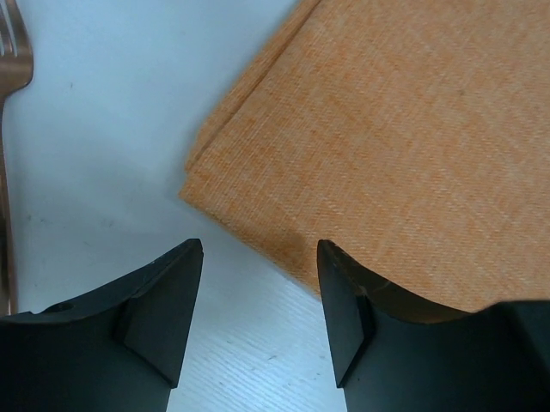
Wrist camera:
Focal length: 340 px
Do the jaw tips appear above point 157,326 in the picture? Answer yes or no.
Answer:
yes
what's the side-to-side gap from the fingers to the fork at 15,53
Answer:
left 12.1 cm
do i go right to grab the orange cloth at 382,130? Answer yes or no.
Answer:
yes
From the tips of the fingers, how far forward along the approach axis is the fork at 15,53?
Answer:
8.0 cm
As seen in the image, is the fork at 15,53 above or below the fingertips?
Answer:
above
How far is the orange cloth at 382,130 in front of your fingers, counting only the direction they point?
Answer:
6.8 cm
